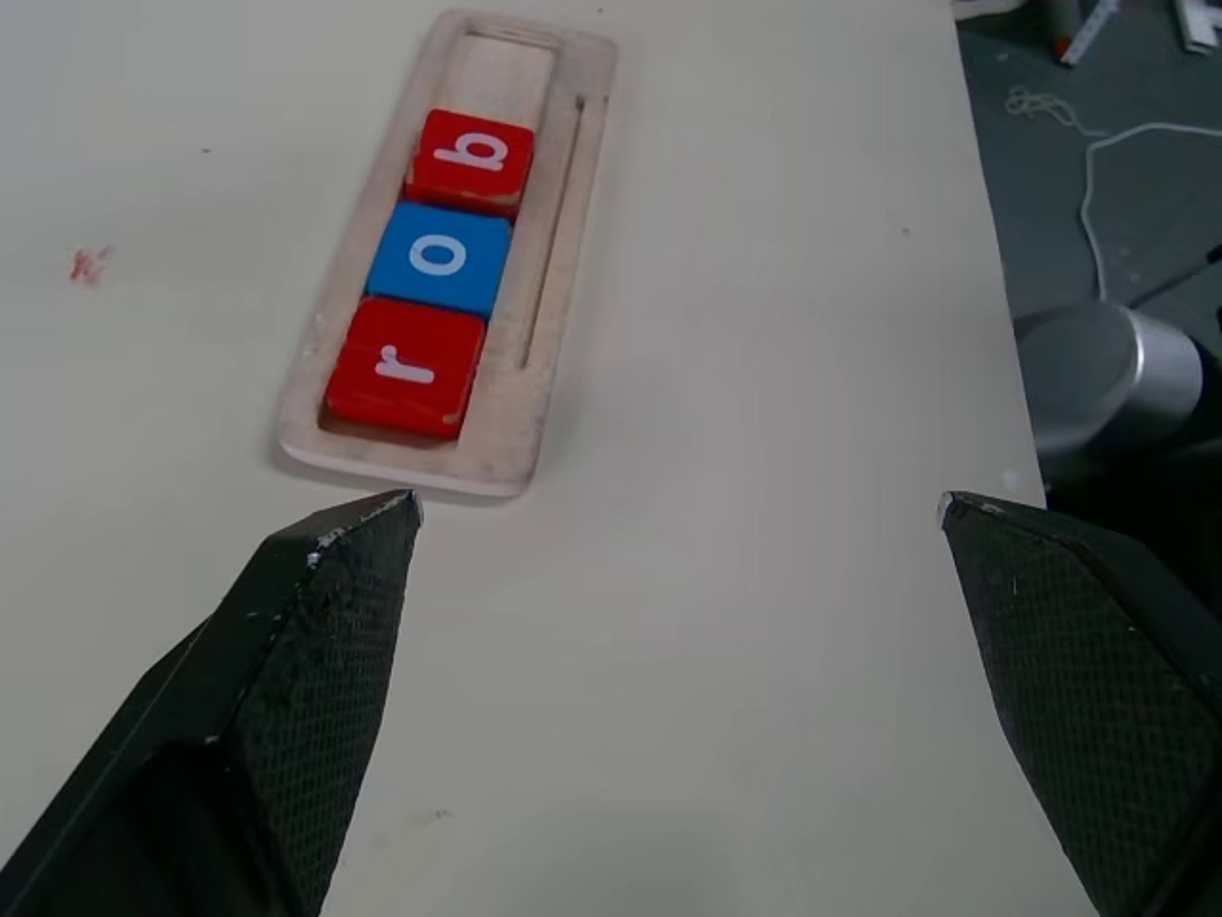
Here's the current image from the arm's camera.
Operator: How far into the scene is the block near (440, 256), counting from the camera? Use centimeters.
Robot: Roughly 19.2 cm.
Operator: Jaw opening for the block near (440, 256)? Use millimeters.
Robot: Close to 31 mm.
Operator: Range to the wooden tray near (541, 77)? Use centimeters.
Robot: The depth is 23.5 cm.
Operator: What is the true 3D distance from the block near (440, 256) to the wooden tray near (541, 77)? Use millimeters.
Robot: Roughly 84 mm in a straight line.
